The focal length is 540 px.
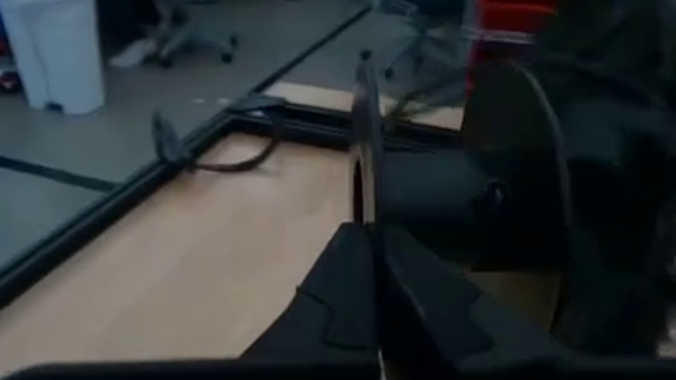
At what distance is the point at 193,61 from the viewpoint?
11.322ft

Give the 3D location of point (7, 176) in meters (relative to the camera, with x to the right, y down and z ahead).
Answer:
(-1.354, -0.055, 2.194)

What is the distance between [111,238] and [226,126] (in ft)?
0.757

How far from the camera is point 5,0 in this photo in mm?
2434

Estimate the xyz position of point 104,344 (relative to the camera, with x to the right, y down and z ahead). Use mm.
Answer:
(-170, 111, 397)

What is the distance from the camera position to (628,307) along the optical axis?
22.6 centimetres

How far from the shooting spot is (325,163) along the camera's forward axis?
24.89 inches

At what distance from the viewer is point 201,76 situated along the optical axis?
3211mm

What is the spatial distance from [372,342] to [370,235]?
3.8 centimetres

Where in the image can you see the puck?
[522,178]

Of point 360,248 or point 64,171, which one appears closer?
point 360,248

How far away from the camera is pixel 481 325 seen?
67 mm

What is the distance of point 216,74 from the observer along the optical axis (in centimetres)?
324.0

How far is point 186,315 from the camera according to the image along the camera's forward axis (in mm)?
423

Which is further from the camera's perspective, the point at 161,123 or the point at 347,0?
the point at 347,0

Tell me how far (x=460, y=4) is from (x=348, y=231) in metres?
3.028

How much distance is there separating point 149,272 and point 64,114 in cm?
261.8

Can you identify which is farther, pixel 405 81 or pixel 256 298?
pixel 405 81
